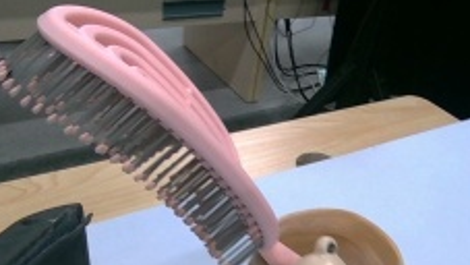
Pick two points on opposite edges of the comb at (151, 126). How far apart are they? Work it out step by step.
Actual size ≈ 9.9 cm
Opposite edges: (38, 32), (278, 232)
Size in pixels = √((278 - 38)² + (232 - 32)²) = 312 px
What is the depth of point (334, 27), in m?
1.430
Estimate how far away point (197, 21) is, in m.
1.449
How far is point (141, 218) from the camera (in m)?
0.337
